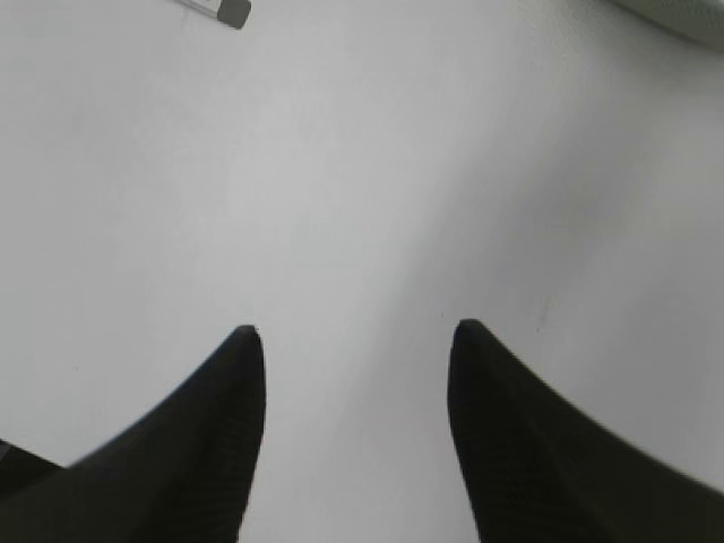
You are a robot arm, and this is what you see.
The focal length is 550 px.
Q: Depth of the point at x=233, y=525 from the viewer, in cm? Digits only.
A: 9.8
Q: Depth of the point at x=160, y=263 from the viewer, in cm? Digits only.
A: 31.2
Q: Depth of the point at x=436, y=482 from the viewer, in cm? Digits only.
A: 33.1
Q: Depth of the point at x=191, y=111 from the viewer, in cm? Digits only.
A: 29.4
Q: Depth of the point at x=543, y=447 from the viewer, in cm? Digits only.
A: 7.4
